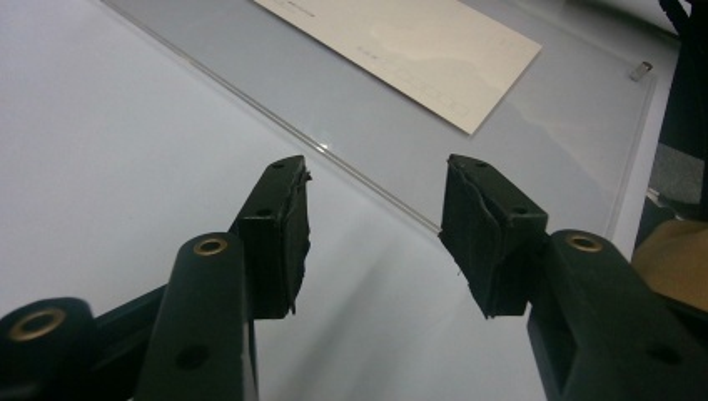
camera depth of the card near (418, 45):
25.1 centimeters.
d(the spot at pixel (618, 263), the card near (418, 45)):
21.9 centimeters.
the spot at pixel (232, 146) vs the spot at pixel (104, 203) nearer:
The spot at pixel (104, 203).
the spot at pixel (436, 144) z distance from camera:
20.0 centimeters.
